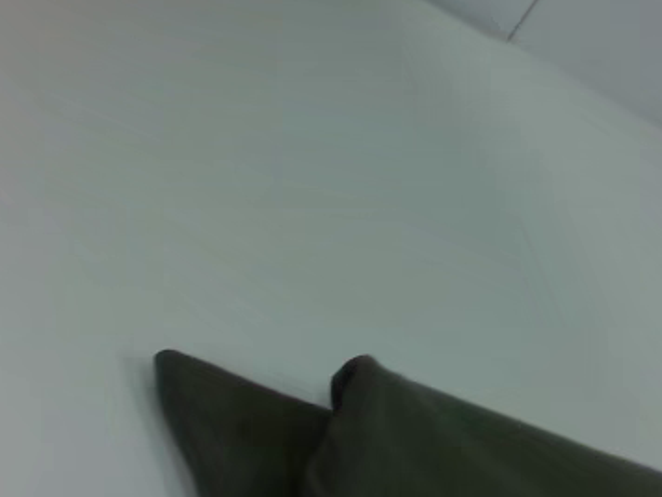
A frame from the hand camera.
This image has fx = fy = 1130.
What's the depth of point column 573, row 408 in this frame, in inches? 19.2 in
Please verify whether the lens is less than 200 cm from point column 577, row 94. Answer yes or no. Yes
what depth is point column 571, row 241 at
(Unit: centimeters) 68.8 cm
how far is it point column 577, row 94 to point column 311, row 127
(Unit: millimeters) 533 mm
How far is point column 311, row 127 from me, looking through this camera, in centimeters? 58.9 cm
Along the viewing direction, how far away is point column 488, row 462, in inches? 15.8 in
